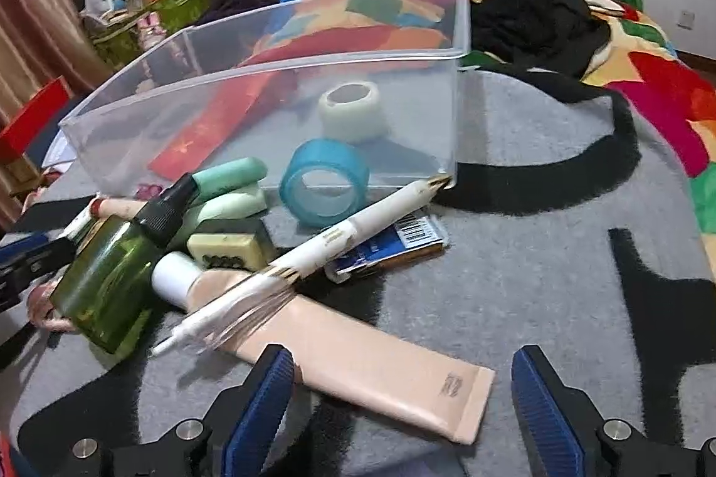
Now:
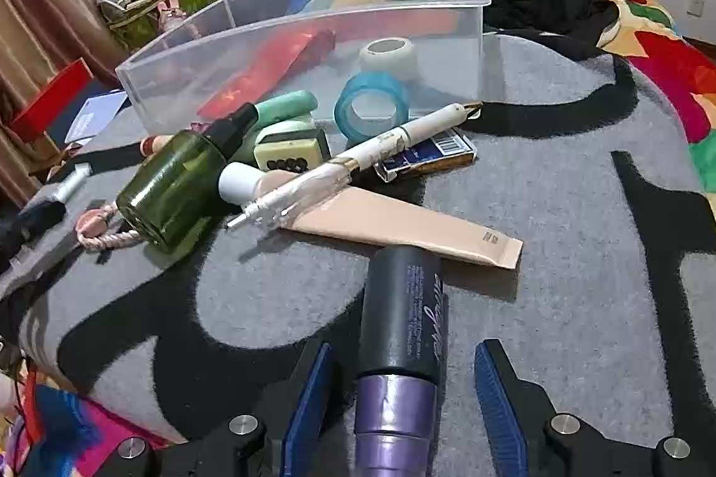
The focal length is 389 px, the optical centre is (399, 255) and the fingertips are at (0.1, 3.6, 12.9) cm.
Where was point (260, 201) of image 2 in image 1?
[186, 323]
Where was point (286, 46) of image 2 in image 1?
[244, 88]
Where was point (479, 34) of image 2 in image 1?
[456, 74]
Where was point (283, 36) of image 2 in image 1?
[240, 78]
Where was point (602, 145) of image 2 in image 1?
[597, 221]
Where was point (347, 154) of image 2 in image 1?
[286, 261]
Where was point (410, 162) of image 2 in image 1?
[366, 258]
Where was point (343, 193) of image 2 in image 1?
[284, 308]
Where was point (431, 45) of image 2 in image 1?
[400, 90]
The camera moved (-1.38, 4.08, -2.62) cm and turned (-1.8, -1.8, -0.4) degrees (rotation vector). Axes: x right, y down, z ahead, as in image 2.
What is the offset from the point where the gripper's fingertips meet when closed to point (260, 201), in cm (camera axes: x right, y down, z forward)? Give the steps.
Match in image 1: (186, 323)
Lens distortion: too large to triangulate
Depth ≈ 15.3 cm
Right of the camera ≈ -5.8 cm
Down from the camera ≈ -2.2 cm
Offset = (right, down, depth) - fingertips = (-5.8, -2.2, 15.3) - (0.1, 3.6, 12.9) = (-5.9, -5.8, 2.4) cm
Between the fingers? no
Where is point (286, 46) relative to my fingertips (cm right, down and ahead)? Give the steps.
Match in image 1: (244, 88)
Lens distortion: too large to triangulate
Depth ≈ 19.0 cm
Right of the camera ≈ -6.3 cm
Down from the camera ≈ -11.8 cm
Offset = (right, down, depth) - fingertips = (-6.3, -11.8, 19.0) - (0.1, 3.6, 12.9) = (-6.4, -15.4, 6.1) cm
Between the fingers? no
